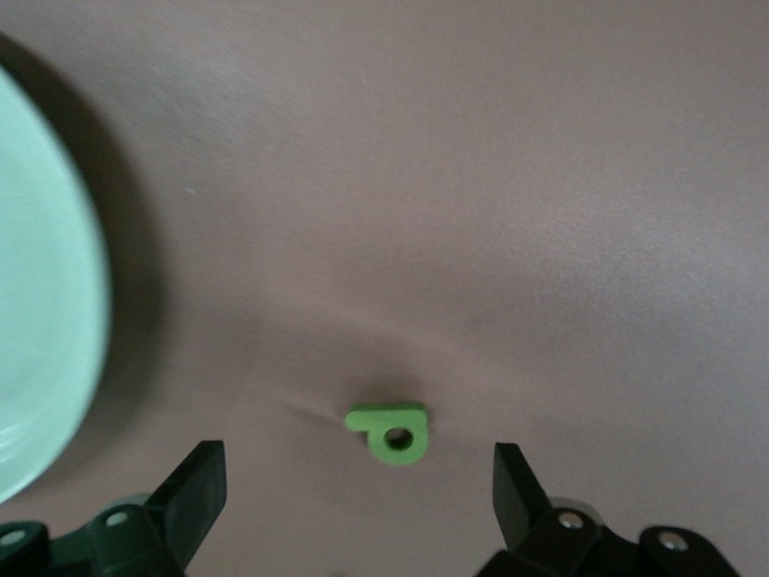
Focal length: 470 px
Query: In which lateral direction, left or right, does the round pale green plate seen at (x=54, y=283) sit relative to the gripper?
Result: left
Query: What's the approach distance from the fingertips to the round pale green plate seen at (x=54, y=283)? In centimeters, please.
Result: 1.8 centimeters
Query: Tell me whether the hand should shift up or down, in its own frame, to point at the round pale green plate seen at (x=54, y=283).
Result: up
